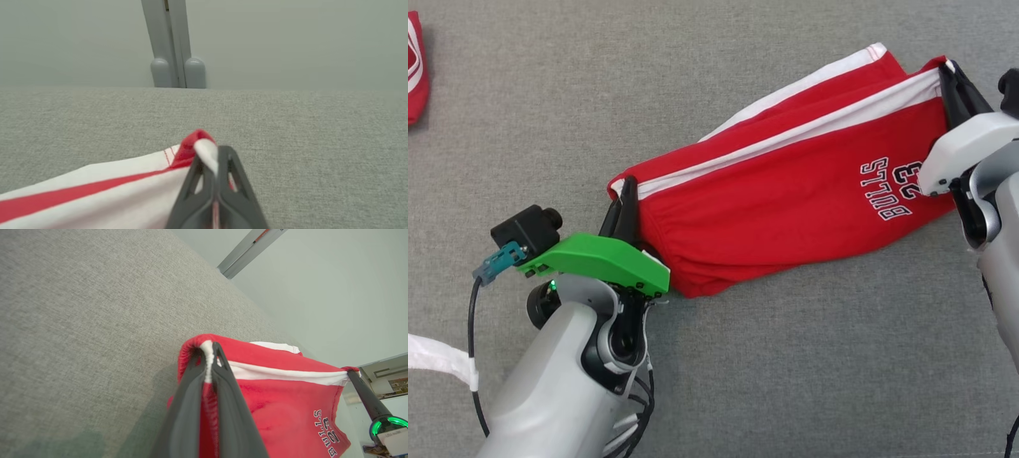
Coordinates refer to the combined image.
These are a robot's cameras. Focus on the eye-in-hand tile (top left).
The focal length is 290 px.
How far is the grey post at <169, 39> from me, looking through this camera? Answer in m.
The camera is 0.552 meters from the grey post at <169, 39>.
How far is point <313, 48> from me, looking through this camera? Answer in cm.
Roughly 52.3 centimeters.
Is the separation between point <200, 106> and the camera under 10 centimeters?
nope
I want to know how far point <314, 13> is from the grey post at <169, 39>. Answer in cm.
~25.6 centimeters
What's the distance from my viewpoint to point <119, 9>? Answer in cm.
Close to 52.6 centimeters.
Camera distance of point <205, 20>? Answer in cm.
Maybe 52.0 centimeters.
